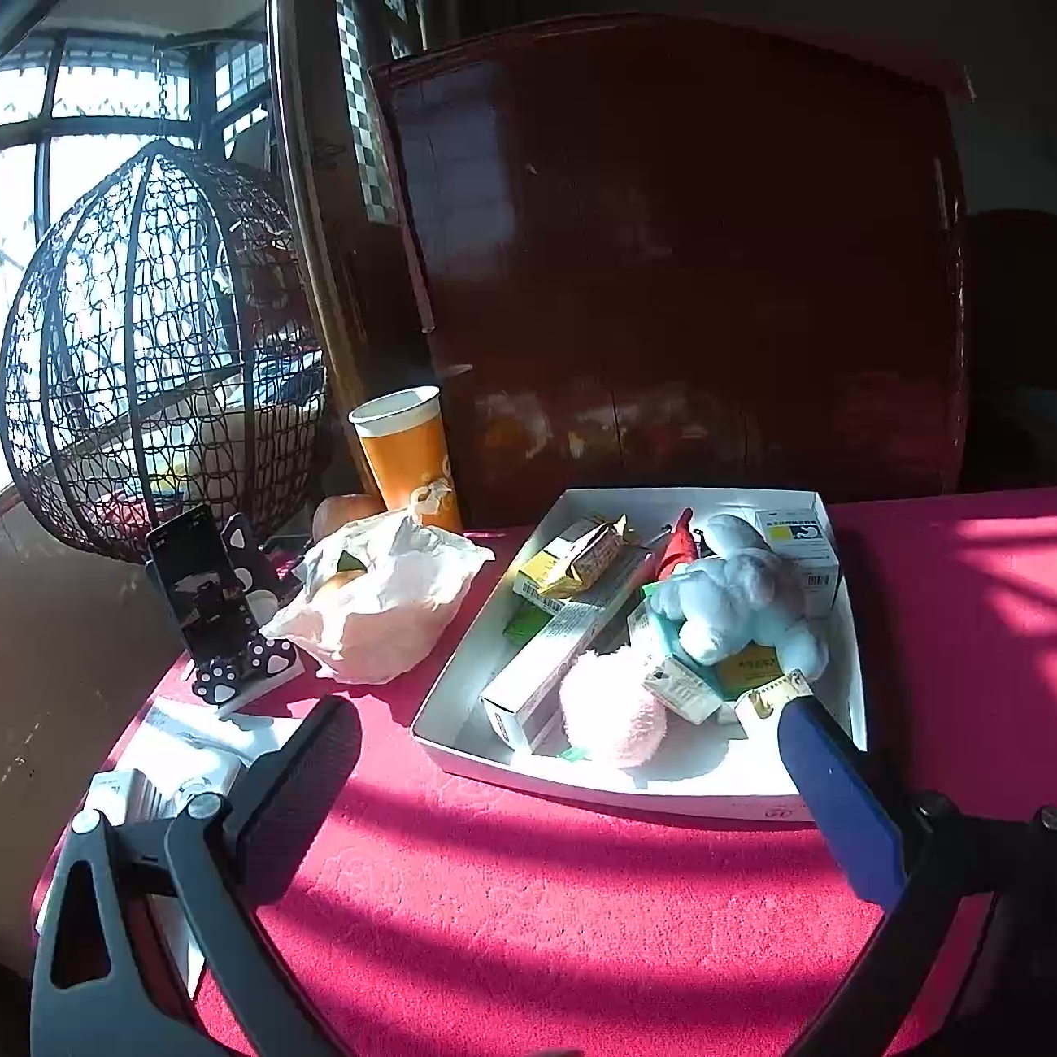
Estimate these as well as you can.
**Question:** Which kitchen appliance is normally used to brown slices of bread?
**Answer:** A toaster

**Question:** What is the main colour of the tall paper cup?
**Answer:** Orange

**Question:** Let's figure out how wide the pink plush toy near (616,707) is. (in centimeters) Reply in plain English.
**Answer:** Side to side, the width of the pink plush toy near (616,707) is about 5.5 centimetres.

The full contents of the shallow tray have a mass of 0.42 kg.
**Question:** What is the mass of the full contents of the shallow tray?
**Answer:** The full contents of the shallow tray have a mass of 0.42 kg.

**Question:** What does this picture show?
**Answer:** A two-jawed gripper reaches over a sunlit table holding a shallow tray of small boxes and soft items, with a bag, a paper cup and a phone on a stand nearby.

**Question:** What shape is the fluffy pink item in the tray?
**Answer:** Roughly round, like a ball

